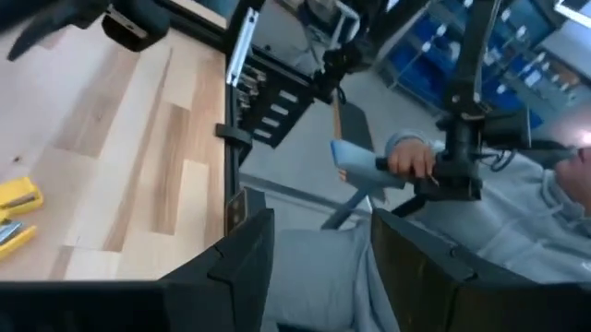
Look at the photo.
Input: How far does the yellow stapler @ <21, 197> sit from the gripper fingertips? A rough figure will do.
Output: I'd put it at 26 centimeters.
